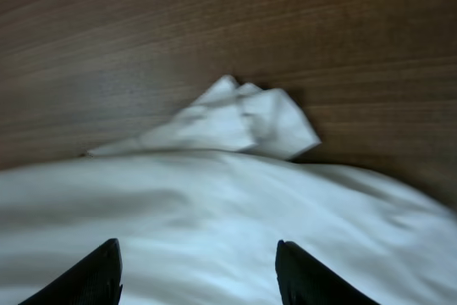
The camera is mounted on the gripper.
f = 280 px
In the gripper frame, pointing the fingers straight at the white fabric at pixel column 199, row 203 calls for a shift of 6 millimeters left and 83 millimeters down.
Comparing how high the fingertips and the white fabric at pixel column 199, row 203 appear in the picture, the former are lower.
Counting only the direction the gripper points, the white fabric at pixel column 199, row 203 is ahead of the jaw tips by 146 millimeters.
